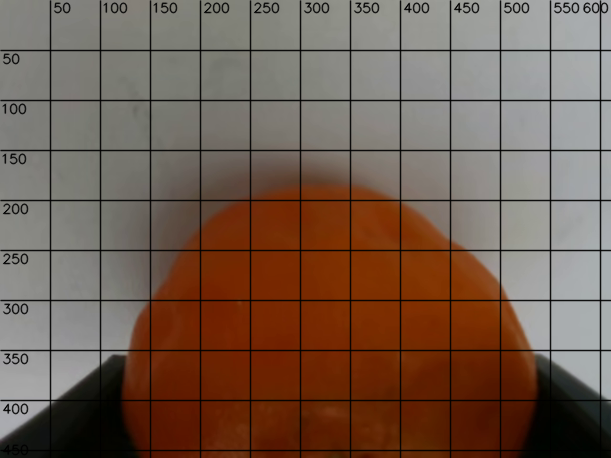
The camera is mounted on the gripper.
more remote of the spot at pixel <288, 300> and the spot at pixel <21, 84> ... the spot at pixel <21, 84>
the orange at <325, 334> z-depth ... 7.7 cm
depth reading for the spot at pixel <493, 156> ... 11.8 cm
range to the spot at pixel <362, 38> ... 10.3 cm
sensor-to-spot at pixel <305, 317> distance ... 7.7 cm
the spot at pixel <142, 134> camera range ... 10.6 cm
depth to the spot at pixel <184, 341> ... 8.0 cm
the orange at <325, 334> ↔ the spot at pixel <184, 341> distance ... 1.9 cm
